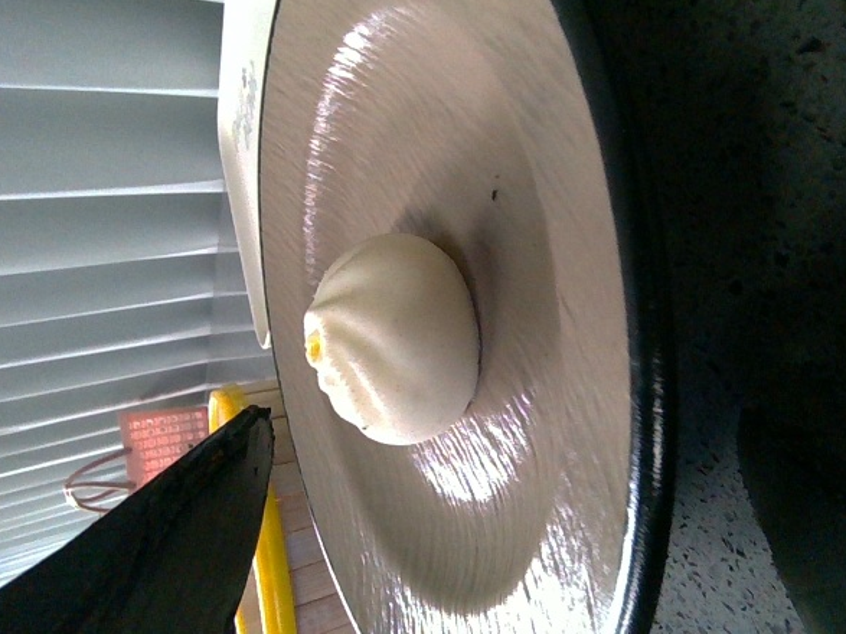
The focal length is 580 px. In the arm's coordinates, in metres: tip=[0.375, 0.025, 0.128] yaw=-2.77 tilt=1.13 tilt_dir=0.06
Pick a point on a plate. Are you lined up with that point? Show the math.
Plate: pixel (435, 107)
Going straight down, the gripper lands at: (693, 378)
Error right in the image: about -0.071 m
Error up in the image: about 0.059 m
Image right, in the arm's axes = (cos(yaw), sin(yaw)) = (cos(-2.77), sin(-2.77)) = (-0.932, -0.363)
Image up, in the arm's axes = (-sin(yaw), cos(yaw)) = (0.363, -0.932)
Move = error right * image right + error up * image up = -0.071 * (-0.932, -0.363) + 0.059 * (0.363, -0.932) = (0.088, -0.029) m
Target = tip + move = (0.375, 0.025) + (0.088, -0.029) = (0.463, -0.004) m
Distance to move = sqrt(0.088^2 + (-0.029)^2) = 0.093 m
Lined up (within 0.02 m)? 0.093 >= 0.02, so no
